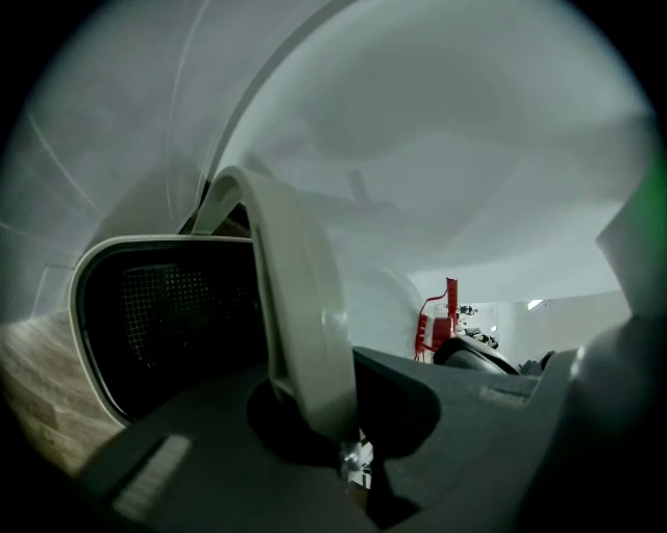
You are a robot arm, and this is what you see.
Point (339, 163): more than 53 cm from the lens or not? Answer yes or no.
No.
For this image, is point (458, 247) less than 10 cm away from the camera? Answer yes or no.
No.
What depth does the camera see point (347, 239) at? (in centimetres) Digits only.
41.1
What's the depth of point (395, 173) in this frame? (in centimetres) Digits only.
21.3
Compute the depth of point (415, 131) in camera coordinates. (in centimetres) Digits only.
14.8
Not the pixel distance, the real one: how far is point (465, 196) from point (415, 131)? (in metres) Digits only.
0.136
